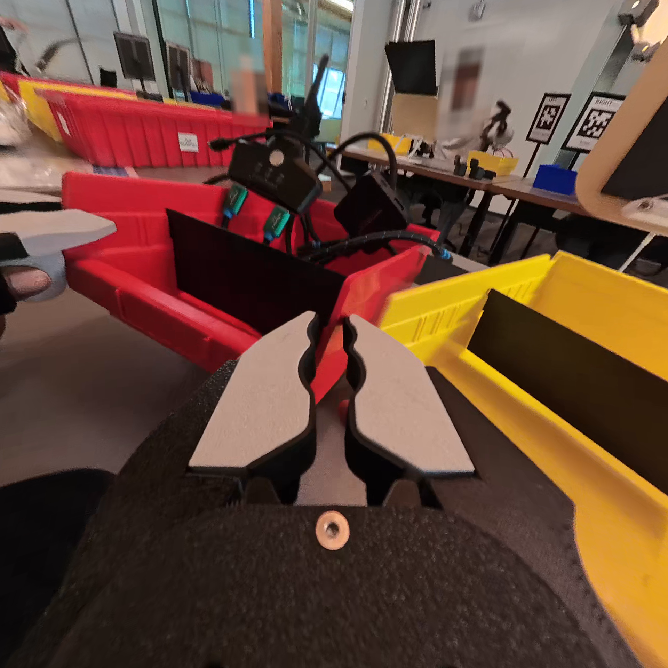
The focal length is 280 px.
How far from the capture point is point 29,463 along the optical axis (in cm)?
17.8

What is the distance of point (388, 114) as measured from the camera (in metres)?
4.515

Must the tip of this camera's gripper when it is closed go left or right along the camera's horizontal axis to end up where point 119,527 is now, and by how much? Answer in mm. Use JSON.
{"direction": "left", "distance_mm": 39}

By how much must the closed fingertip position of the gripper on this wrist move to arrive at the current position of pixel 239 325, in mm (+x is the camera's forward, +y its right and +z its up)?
(94, -80, -1)

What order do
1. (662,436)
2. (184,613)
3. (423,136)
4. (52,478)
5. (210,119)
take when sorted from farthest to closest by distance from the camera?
1. (423,136)
2. (210,119)
3. (662,436)
4. (52,478)
5. (184,613)

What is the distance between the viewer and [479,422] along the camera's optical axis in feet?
0.248

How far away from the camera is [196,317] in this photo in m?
0.155

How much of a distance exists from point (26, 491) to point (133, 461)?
0.158 m

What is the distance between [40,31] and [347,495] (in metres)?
7.521

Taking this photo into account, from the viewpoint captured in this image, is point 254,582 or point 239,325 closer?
point 254,582

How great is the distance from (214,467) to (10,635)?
14.3cm

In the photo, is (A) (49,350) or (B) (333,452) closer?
(B) (333,452)

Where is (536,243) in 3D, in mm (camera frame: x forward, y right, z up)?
(3179, 2295, 1028)

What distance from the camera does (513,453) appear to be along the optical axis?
0.221 feet

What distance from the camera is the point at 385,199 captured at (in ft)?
0.813

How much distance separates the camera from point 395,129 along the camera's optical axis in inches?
74.07

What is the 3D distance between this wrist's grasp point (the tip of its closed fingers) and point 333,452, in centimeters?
11.6

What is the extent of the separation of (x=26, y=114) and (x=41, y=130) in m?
0.082

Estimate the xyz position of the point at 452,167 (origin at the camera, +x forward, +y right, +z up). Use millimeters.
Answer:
(1797, 762, 1065)

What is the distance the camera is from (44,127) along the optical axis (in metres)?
0.668

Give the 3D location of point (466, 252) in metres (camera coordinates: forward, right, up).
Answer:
(1.899, 0.899, 0.553)

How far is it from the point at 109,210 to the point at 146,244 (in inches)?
1.33

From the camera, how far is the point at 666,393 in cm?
19.1

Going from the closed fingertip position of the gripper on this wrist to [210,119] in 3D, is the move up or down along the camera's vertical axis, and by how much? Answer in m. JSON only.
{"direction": "up", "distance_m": 0.464}

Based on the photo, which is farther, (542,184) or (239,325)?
(542,184)

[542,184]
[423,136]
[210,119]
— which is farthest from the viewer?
[423,136]

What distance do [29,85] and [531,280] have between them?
1.284m
